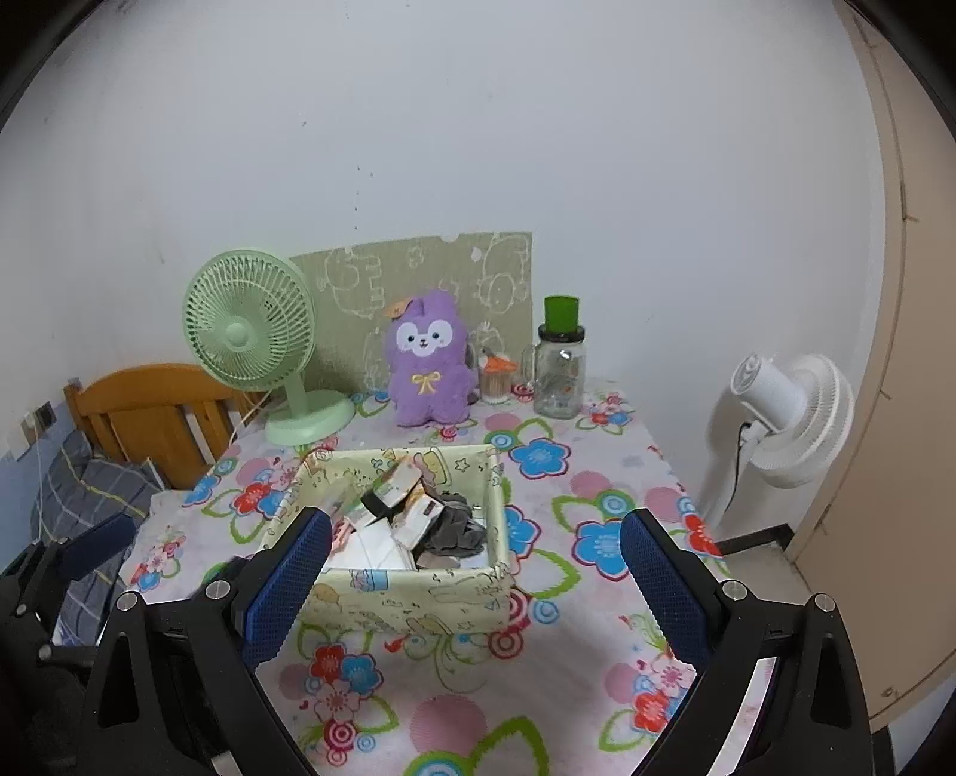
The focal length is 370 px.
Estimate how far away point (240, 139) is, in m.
0.448
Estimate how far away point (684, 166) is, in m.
0.485
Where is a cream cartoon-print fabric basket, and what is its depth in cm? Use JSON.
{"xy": [359, 599], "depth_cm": 23.6}
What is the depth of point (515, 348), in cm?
67.1
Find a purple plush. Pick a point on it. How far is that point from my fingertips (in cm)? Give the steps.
Where the fingertips would meet: pixel (478, 510), depth ≈ 12.9 cm
Purple plush: pixel (429, 386), depth ≈ 55.6 cm
Forward = object depth − fingertip depth = 55.6 − 12.9 = 42.7 cm
Right of the fingertips ≈ -7.0 cm
Down from the fingertips ≈ -7.0 cm
Straight-line distance = √(forward² + right² + down²) = √(42.7² + (-7.0)² + (-7.0)²) = 43.8 cm
